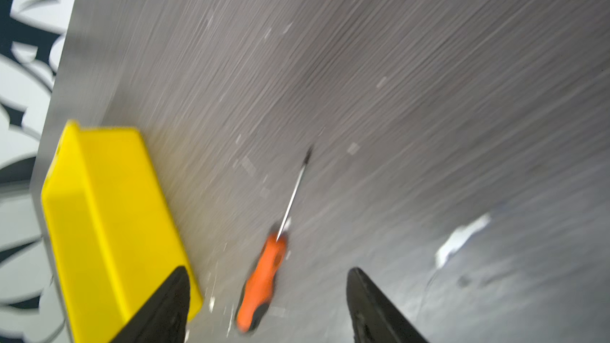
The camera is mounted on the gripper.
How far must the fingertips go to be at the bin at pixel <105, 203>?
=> roughly 222 millimetres
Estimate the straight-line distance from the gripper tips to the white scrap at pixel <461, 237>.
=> roughly 109 millimetres
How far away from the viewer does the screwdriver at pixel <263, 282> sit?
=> roughly 201 millimetres
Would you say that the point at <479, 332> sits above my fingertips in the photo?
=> no
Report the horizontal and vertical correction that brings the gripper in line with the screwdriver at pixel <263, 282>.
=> left by 6 millimetres and down by 104 millimetres
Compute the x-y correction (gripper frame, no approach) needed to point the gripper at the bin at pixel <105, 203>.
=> left by 165 millimetres and down by 77 millimetres
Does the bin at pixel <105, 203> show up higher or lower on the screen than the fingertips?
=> higher
